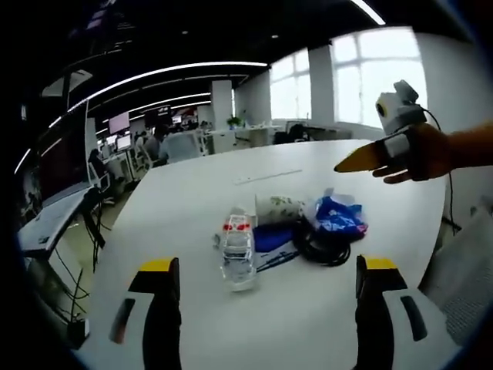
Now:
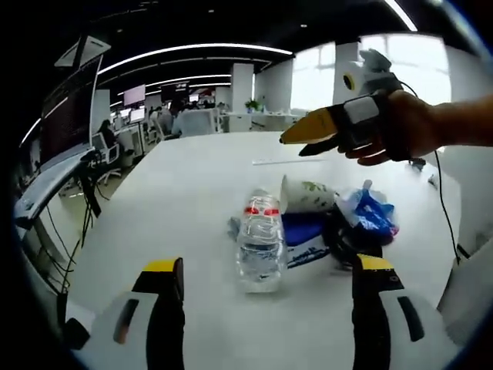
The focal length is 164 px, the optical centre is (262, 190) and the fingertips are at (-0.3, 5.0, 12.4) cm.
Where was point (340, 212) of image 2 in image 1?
[306, 219]
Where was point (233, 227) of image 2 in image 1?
[217, 241]
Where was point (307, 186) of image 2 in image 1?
[274, 201]
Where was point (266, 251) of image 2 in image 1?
[243, 258]
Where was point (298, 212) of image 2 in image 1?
[269, 223]
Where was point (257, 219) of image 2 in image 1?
[232, 233]
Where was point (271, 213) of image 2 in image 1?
[244, 228]
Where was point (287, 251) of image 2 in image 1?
[260, 257]
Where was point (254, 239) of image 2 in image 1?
[231, 249]
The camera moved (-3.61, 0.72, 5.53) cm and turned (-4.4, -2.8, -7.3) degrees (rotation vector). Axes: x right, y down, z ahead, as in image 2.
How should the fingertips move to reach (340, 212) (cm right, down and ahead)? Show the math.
Same point in image 1: (306, 219)
Lens distortion: too large to triangulate
Depth ≈ 24.9 cm
Right of the camera ≈ 13.1 cm
Down from the camera ≈ 3.7 cm
From the fingertips = (right, down, depth) - fingertips = (13.1, 3.7, 24.9) - (-0.3, 5.0, 12.4) = (13.4, -1.3, 12.5) cm
Would the fingertips close on that exact spot? no
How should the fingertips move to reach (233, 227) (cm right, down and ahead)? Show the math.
Same point in image 1: (217, 241)
Lens distortion: too large to triangulate
Depth ≈ 24.0 cm
Right of the camera = (x - centre x) · depth / focal length = (233 - 262) · 24.0 / 164 = -4.2 cm
Down from the camera = (y - centre y) · depth / focal length = (227 - 190) · 24.0 / 164 = 5.4 cm
From the fingertips = (right, down, depth) - fingertips = (-4.2, 5.4, 24.0) - (-0.3, 5.0, 12.4) = (-3.9, 0.4, 11.6) cm
Would the fingertips close on that exact spot? no
